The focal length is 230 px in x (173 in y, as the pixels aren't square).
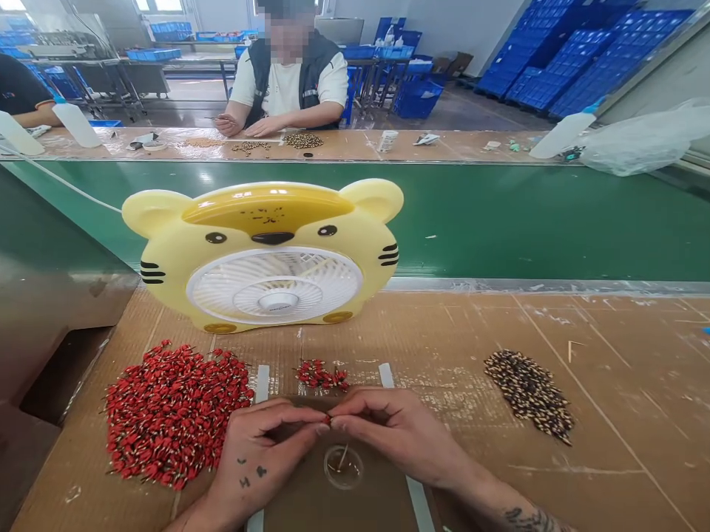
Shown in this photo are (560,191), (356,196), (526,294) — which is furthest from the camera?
(560,191)

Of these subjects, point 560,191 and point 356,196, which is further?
point 560,191

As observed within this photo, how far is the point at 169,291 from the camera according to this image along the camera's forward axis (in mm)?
180

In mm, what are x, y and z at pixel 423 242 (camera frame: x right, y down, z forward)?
(498, -241, 2065)

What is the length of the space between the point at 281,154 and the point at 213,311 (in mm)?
801

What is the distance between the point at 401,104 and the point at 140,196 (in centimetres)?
429.4

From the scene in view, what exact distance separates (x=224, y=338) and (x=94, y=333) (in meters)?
0.208

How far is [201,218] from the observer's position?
0.421 feet

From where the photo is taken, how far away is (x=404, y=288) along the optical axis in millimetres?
478

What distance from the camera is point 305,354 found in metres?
0.333

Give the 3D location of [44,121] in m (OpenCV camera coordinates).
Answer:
(-1.222, -0.780, 0.599)

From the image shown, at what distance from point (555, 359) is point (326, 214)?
0.476 metres

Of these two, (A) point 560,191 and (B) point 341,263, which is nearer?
(B) point 341,263

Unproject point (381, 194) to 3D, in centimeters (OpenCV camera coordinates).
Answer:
(1.7, -6.9, 18.1)

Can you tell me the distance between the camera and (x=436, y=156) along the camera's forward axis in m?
0.916

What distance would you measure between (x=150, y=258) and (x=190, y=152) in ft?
2.821

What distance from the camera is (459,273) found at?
91.42 inches

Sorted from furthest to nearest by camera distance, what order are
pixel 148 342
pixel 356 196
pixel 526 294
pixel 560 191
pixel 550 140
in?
1. pixel 560 191
2. pixel 550 140
3. pixel 526 294
4. pixel 148 342
5. pixel 356 196

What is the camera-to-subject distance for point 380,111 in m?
3.299

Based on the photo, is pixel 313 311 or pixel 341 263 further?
pixel 313 311

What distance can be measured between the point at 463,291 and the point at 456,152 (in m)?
0.799

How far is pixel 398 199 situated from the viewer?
0.193 m

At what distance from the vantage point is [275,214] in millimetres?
144
